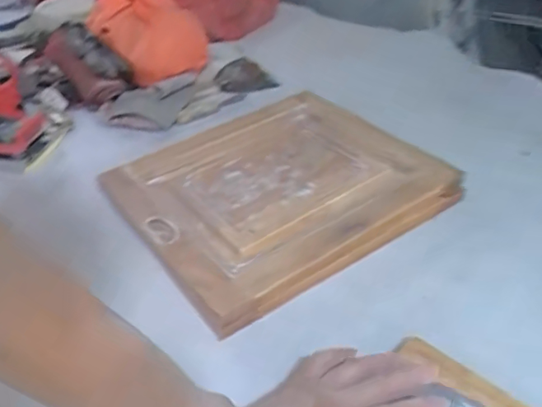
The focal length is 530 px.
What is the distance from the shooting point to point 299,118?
0.81 metres

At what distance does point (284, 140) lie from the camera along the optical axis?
770 millimetres

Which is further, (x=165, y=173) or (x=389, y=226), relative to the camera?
(x=165, y=173)

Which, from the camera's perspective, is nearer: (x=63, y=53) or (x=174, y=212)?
(x=174, y=212)

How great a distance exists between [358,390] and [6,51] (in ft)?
3.10

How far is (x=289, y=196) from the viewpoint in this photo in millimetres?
664

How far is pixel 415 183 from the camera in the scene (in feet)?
2.19

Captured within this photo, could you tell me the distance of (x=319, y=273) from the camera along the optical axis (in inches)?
22.85

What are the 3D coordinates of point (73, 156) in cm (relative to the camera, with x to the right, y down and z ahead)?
(-33.3, -8.0, 89.5)

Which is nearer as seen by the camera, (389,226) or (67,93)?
(389,226)

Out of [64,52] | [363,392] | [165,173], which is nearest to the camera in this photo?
[363,392]

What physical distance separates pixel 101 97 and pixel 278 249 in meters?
0.48

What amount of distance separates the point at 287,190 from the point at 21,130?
16.91 inches

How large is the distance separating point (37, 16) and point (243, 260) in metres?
1.97

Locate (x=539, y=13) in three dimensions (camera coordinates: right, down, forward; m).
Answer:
(0.515, -0.364, 1.019)

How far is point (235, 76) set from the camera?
3.379 ft

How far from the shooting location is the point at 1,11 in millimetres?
2392

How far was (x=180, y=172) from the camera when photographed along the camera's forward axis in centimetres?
72.6

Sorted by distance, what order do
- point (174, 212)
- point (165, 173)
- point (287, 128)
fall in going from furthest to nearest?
1. point (287, 128)
2. point (165, 173)
3. point (174, 212)

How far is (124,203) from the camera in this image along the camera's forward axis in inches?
26.23

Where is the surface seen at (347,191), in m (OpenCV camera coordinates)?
(0.094, -0.015, 0.657)

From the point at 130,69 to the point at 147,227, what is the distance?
1.332ft

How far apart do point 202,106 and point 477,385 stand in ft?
2.11
